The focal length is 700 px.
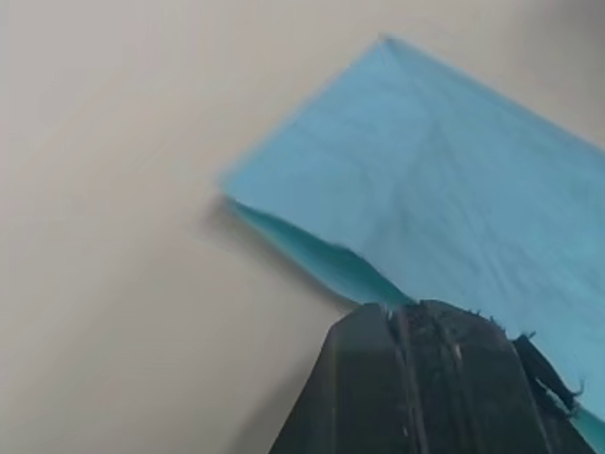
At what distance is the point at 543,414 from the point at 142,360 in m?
0.066

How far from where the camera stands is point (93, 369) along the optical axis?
110mm

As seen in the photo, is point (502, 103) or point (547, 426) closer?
point (547, 426)

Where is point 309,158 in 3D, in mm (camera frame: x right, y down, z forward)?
(1, -12, 130)

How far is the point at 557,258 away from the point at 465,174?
2.3cm

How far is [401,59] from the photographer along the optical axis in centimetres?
15.4

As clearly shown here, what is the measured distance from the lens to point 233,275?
118 millimetres

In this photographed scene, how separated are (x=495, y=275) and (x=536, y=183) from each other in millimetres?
26

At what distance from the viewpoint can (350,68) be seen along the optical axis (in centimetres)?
15.0

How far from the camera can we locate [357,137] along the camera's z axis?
5.31 inches

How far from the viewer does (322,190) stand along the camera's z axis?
12.4 cm

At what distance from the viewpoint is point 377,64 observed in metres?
0.152

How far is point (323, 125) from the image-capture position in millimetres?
136

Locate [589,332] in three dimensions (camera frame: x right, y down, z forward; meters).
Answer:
(0.049, 0.018, 0.116)

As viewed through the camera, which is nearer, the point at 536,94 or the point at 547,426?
the point at 547,426

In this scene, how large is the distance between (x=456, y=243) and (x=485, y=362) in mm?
55

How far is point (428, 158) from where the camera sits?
13.4cm

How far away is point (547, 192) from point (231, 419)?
75 millimetres

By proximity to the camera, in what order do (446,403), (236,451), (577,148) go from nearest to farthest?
(446,403) < (236,451) < (577,148)

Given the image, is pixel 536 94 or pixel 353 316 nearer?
pixel 353 316

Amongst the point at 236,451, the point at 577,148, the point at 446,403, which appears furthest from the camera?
the point at 577,148

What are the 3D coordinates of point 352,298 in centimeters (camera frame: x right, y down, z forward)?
(0.8, 1.2, 11.5)

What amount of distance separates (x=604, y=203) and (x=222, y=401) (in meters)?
0.083
